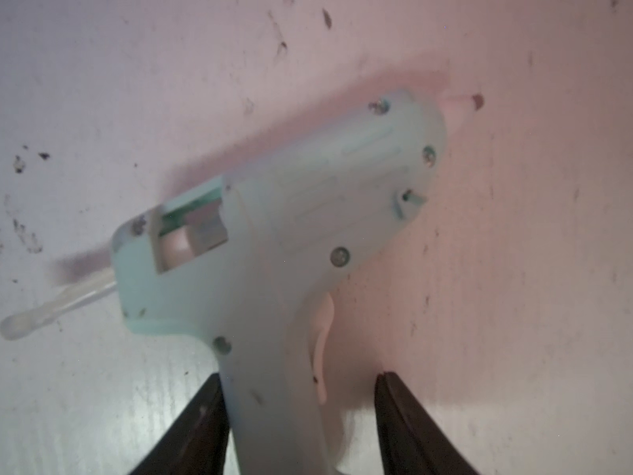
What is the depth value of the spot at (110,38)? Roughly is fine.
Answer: roughly 0.09 m
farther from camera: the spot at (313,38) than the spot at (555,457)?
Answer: no
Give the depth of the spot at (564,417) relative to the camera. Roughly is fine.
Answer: roughly 0.11 m
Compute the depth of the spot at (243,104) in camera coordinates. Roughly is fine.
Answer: roughly 0.09 m
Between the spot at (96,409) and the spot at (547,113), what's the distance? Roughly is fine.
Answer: roughly 0.19 m
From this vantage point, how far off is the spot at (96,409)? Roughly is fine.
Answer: roughly 0.10 m
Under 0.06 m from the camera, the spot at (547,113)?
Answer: no
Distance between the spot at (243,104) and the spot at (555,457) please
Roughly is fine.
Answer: roughly 0.18 m
